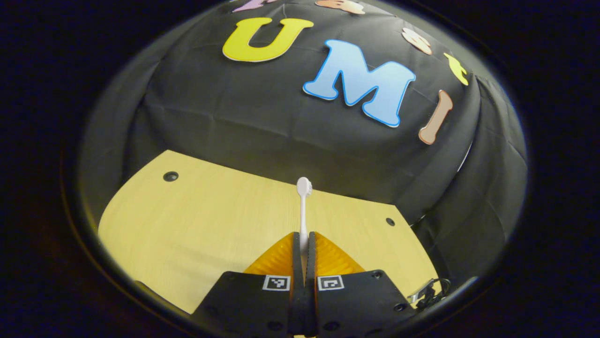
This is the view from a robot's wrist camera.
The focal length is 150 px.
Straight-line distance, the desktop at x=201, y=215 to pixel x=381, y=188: 70.7 centimeters.
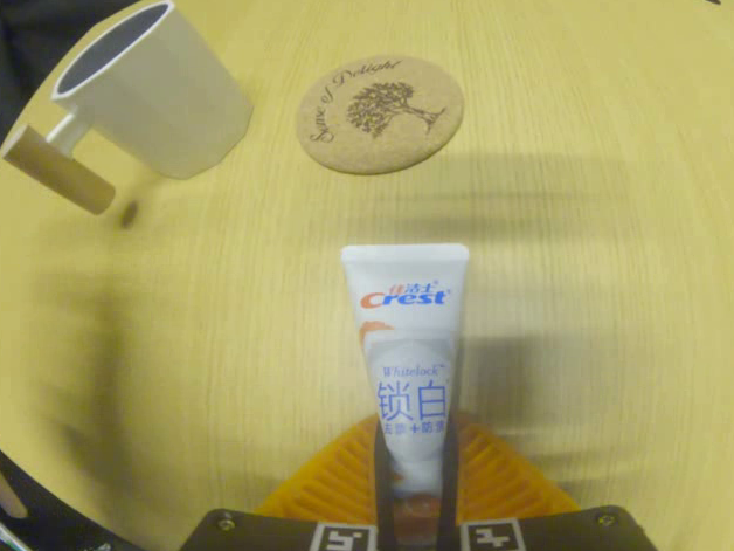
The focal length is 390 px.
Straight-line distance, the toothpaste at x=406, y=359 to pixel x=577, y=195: 13.2 centimeters.
